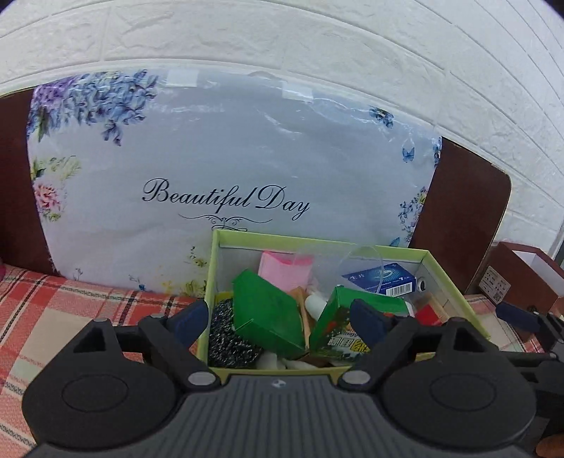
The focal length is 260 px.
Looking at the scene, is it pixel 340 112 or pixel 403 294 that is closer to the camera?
pixel 340 112

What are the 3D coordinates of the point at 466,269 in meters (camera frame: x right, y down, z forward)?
(0.332, 0.055, 0.374)

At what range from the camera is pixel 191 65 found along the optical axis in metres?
0.201

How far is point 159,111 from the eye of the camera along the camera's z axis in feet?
0.660

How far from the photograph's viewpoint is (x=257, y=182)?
0.251 meters

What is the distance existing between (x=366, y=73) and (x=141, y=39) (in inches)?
9.29

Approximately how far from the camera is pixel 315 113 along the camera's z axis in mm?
226

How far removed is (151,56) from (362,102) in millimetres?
220

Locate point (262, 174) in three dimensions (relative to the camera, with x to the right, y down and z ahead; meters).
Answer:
(-0.016, -0.062, 0.248)

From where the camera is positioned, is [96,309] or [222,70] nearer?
[222,70]

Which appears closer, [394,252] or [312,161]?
[312,161]

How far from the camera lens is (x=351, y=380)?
5.9 centimetres

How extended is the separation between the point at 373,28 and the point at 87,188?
1.150 feet

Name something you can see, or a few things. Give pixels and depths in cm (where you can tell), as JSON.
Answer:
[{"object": "light green cardboard box", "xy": [450, 288], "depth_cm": 26.1}, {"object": "green carton", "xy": [338, 328]}]

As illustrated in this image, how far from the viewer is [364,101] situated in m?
0.235

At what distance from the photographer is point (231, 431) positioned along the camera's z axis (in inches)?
1.65

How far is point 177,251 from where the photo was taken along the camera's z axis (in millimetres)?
279

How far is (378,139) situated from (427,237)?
16.5cm
